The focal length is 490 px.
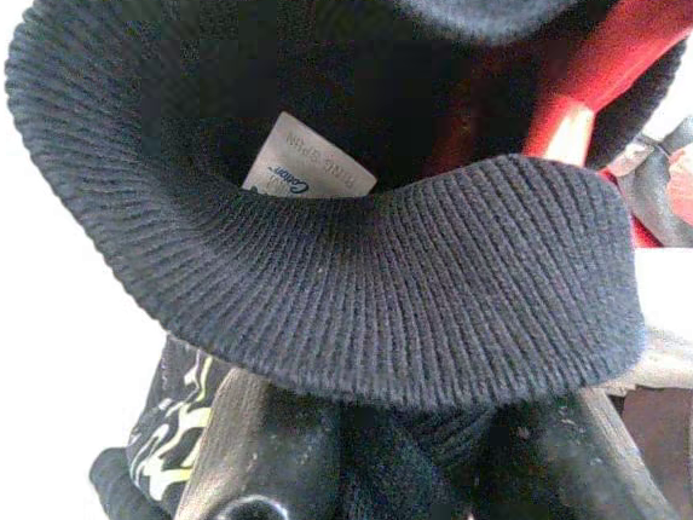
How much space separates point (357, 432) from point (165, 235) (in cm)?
3.4

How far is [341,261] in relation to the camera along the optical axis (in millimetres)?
63

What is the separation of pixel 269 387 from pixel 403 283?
2.1 cm

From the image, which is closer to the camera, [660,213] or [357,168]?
[357,168]

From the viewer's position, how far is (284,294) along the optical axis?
59 mm

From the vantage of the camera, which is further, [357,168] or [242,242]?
[357,168]

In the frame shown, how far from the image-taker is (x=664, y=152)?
0.527m

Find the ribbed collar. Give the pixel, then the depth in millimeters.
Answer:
[367,289], 60 millimeters

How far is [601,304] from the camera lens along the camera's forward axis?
2.13 inches

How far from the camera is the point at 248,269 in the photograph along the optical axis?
0.061 metres

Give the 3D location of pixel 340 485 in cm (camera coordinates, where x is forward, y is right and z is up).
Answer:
(6.1, -0.1, -2.8)

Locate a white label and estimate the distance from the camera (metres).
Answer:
[309,161], 0.099 metres

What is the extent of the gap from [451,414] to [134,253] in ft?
0.140

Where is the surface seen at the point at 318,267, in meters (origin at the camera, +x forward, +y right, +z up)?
(0.062, -0.003, -0.001)

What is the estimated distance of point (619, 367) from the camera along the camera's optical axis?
0.173 feet

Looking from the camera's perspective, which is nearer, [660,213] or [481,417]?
[481,417]

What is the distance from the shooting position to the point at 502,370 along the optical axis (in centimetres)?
5.1

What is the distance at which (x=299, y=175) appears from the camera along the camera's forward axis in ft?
0.327

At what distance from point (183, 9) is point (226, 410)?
0.049 meters
